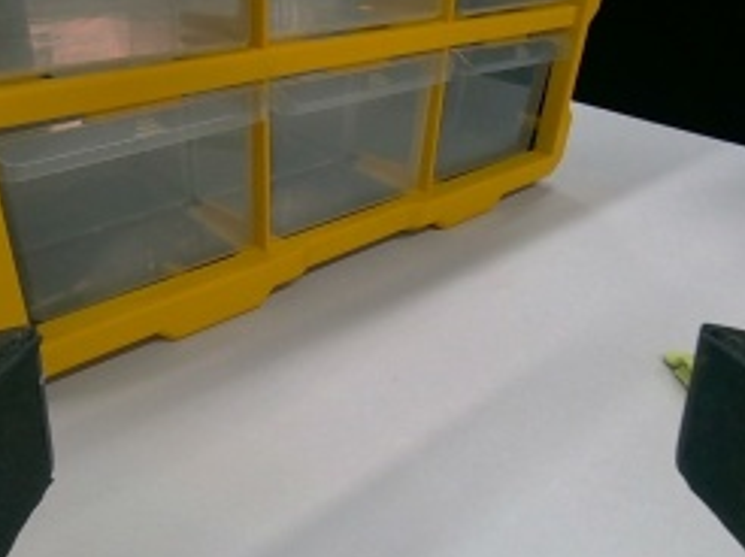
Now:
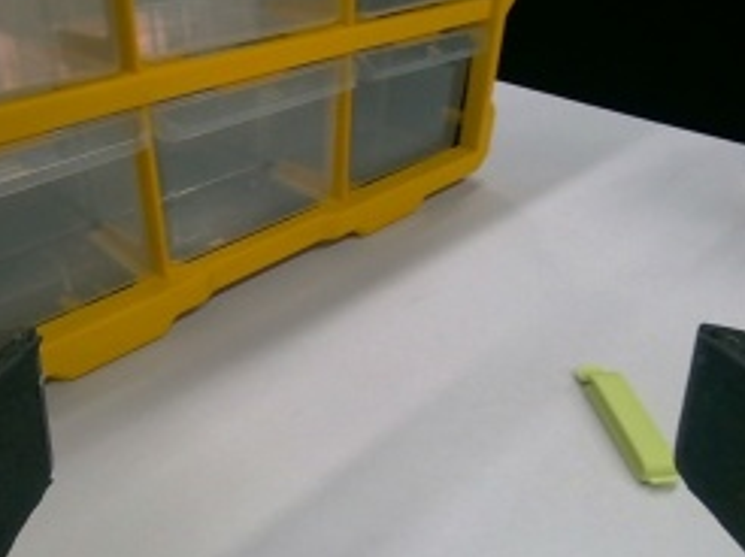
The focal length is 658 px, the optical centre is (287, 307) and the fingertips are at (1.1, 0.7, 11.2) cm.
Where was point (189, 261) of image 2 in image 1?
[287, 237]
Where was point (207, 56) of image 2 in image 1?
[323, 38]
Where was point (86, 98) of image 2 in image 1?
[218, 67]
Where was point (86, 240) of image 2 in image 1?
[184, 215]
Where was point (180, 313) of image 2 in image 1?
[276, 285]
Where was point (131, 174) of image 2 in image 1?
[246, 145]
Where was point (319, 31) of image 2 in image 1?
[421, 25]
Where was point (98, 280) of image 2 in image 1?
[199, 249]
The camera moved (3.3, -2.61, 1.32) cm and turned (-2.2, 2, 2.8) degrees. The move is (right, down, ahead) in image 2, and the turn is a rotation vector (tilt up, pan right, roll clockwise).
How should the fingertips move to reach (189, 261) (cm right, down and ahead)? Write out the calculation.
Same point in image 1: (287, 237)
Lens distortion: small
Without the rotation = (287, 237) rotated by (2.2, -2, -2.8) degrees = (260, 212)
Shift in x = 260 - 189 = 71 px
Pixels from centre = 260 - 287 = -27 px
Depth = (focal length * move right - pixels from centre * move ahead) / shift = (658 * 3.3 - (-27) * 1.32) / 71 = (2171.4 - (-35.64)) / 71 = 2207.04 / 71 = 31.1 cm
Right of the camera = (x - centre x) * depth / focal length = (189 - 287) * 31.1 / 658 = -4.6 cm
Down from the camera = (y - centre y) * depth / focal length = (261 - 307) * 31.1 / 658 = -2.2 cm
Offset = (right, down, depth) - fingertips = (-4.6, -2.2, 31.1) - (1.1, 0.7, 11.2) = (-5.7, -2.9, 19.9) cm
Between the fingers? no
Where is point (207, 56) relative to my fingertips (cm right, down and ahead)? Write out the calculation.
Same point in image 1: (323, 38)
Lens distortion: small
Without the rotation = (323, 38) rotated by (2.2, -2, -2.8) degrees = (286, 7)
Shift in x = 286 - 207 = 79 px
Pixels from centre = 286 - 287 = -1 px
Depth = (focal length * move right - pixels from centre * move ahead) / shift = (658 * 3.3 - (-1) * 1.32) / 79 = (2171.4 - (-1.32)) / 79 = 2172.72 / 79 = 27.5 cm
Right of the camera = (x - centre x) * depth / focal length = (207 - 287) * 27.5 / 658 = -3.3 cm
Down from the camera = (y - centre y) * depth / focal length = (56 - 307) * 27.5 / 658 = -10.5 cm
Offset = (right, down, depth) - fingertips = (-3.3, -10.5, 27.5) - (1.1, 0.7, 11.2) = (-4.4, -11.2, 16.3) cm
Between the fingers? no
